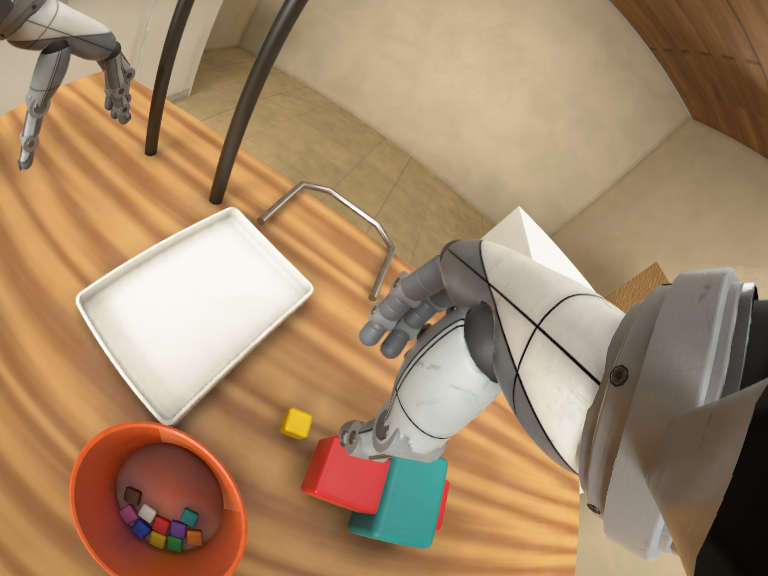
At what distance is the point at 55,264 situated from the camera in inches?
7.15

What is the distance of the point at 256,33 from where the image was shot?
2244 millimetres

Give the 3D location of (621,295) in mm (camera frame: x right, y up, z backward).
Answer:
(1017, -32, -1036)

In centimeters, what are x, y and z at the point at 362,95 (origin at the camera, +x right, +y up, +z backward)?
(-21.0, 188.5, -258.6)

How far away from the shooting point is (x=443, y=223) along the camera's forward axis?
2459 millimetres

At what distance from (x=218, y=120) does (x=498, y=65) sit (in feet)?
7.639

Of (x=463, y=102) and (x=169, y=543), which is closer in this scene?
(x=169, y=543)

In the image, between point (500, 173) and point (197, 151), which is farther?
point (500, 173)

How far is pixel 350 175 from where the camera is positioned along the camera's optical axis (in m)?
2.059

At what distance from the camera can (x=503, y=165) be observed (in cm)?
271.5

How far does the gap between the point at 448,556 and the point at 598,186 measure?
133.80 inches

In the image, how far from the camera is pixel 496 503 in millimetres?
336

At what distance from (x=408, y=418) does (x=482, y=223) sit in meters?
3.158

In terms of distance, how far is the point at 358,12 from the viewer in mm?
2004

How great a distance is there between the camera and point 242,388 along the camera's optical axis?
257 mm

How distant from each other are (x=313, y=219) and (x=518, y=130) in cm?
279.8

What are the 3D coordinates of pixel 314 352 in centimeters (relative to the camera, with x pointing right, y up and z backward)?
(-7.6, -7.1, -32.4)

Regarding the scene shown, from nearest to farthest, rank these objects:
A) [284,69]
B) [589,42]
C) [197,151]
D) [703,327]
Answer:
[703,327], [197,151], [589,42], [284,69]

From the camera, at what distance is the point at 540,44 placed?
182.5 centimetres

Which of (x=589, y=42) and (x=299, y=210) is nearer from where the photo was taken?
(x=299, y=210)

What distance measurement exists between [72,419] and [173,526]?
12.2 cm

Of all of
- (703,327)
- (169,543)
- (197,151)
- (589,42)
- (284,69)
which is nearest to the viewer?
(703,327)

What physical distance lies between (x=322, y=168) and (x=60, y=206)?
185.3cm
